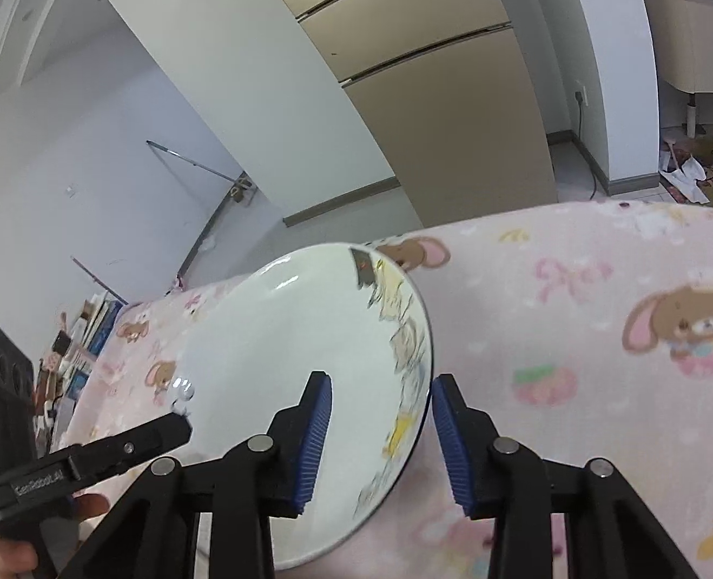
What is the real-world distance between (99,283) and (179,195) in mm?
1153

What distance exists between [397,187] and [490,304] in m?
1.639

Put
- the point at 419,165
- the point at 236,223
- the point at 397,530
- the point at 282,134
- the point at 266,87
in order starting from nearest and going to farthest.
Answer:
the point at 397,530 < the point at 419,165 < the point at 266,87 < the point at 282,134 < the point at 236,223

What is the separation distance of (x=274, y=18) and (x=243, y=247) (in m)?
1.527

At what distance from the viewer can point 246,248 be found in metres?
2.194

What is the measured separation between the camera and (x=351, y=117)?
1.443 m

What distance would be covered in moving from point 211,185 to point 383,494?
343.6 centimetres

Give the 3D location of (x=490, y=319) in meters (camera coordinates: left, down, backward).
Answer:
(-0.071, 0.016, -0.165)

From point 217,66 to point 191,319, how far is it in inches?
60.67

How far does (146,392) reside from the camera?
1.005 ft

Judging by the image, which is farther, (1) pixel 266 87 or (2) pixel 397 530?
(1) pixel 266 87

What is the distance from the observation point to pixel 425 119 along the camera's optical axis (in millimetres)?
885

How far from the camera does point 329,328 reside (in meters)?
0.222

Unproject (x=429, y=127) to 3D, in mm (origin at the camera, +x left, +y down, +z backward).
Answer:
(-214, -492, -903)

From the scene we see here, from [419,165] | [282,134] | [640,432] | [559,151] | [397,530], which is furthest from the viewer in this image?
[282,134]

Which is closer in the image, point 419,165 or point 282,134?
point 419,165

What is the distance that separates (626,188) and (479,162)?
648 mm

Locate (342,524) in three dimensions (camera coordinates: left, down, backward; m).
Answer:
(0.007, 0.098, -0.114)

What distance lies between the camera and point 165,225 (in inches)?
99.32

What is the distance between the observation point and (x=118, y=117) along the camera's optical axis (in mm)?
2055

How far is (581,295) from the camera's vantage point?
0.143 m

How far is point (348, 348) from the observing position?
20.2cm

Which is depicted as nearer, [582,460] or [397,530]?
[582,460]
